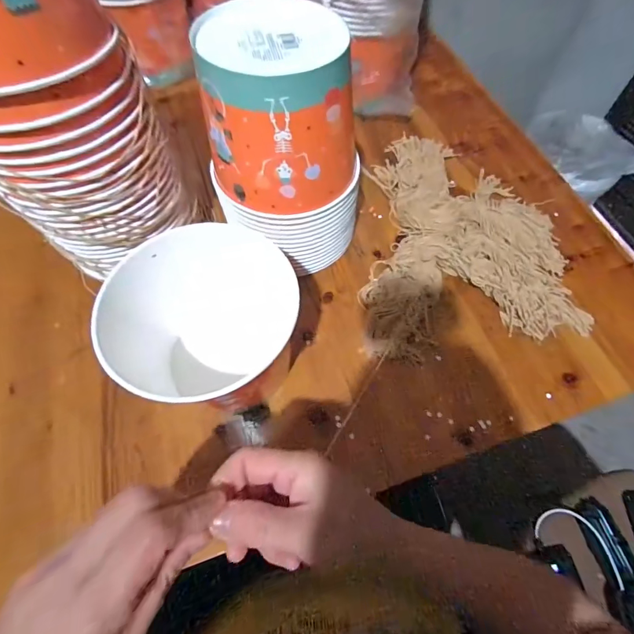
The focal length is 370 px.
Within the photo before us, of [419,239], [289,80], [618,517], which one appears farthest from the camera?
[618,517]

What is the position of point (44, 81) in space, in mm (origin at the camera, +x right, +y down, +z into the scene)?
(-194, -170, 277)

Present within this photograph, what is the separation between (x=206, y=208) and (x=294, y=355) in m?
0.26

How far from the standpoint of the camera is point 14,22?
0.25 m

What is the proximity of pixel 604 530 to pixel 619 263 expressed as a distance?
1.419ft

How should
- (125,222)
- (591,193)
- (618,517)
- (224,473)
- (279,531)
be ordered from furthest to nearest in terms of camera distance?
(591,193), (618,517), (125,222), (224,473), (279,531)

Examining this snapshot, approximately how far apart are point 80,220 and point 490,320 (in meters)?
0.46

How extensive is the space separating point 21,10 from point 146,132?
120 mm

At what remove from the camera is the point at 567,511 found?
0.59 m

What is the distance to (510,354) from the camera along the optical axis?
428mm

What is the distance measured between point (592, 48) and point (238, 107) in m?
1.20

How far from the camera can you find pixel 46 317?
0.47 metres

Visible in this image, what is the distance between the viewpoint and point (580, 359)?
0.42m

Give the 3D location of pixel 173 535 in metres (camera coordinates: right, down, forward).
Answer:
(-0.067, 0.103, 0.190)

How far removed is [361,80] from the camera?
1.745 ft

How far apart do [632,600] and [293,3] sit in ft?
2.92

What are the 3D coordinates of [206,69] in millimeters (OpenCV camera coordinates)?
(-85, -194, 289)

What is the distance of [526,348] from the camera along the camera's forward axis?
42.9 centimetres

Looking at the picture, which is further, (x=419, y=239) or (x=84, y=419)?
(x=419, y=239)

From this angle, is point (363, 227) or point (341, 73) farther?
point (363, 227)

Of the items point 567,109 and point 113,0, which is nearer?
point 113,0

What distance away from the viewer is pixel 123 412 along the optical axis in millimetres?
422

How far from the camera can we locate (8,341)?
449 mm
